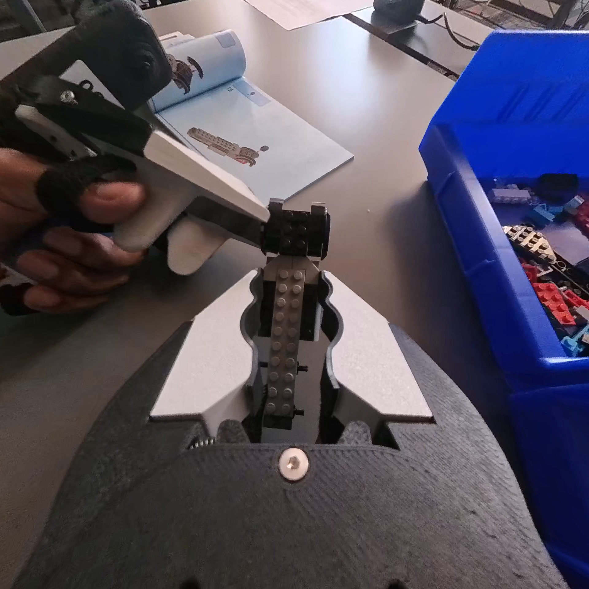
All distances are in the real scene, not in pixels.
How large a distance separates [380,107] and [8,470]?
0.452 metres

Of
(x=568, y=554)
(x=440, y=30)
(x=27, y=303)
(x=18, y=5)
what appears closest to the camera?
(x=568, y=554)

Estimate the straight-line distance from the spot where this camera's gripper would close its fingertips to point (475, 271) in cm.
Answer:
11.9

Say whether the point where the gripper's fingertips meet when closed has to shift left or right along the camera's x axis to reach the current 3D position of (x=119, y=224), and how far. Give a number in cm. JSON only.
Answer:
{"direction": "left", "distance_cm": 8.8}

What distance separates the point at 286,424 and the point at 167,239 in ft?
0.486

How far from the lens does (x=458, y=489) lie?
0.167ft

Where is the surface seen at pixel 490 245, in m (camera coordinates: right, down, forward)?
(0.120, -0.030, 0.151)

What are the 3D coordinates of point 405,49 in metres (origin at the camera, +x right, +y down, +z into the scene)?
(0.168, -0.370, 0.373)

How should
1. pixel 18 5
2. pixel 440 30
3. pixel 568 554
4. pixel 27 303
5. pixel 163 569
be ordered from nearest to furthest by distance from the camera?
pixel 163 569, pixel 568 554, pixel 27 303, pixel 440 30, pixel 18 5

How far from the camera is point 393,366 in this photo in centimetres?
7.7

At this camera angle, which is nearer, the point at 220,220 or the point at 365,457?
the point at 365,457

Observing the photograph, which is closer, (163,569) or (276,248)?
(163,569)

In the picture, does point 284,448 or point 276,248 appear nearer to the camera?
point 284,448

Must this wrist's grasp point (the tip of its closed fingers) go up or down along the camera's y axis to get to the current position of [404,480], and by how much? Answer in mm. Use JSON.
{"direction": "down", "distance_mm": 51}

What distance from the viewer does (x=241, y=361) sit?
0.078 m

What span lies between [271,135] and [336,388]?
0.940 feet

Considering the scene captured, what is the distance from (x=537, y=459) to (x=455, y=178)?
0.175m

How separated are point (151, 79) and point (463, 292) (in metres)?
0.284

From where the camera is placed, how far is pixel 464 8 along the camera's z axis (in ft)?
7.934

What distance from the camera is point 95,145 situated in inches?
4.92

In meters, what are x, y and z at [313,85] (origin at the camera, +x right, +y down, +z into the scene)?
(0.025, -0.267, 0.317)

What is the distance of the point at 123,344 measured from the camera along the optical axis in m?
0.172

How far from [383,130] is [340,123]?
0.049 metres

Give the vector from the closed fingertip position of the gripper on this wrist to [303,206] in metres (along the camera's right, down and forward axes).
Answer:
(0.010, -0.067, 0.077)

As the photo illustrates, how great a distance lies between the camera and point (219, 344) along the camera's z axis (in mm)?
83

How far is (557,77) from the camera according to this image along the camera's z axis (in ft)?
0.594

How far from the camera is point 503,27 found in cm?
230.2
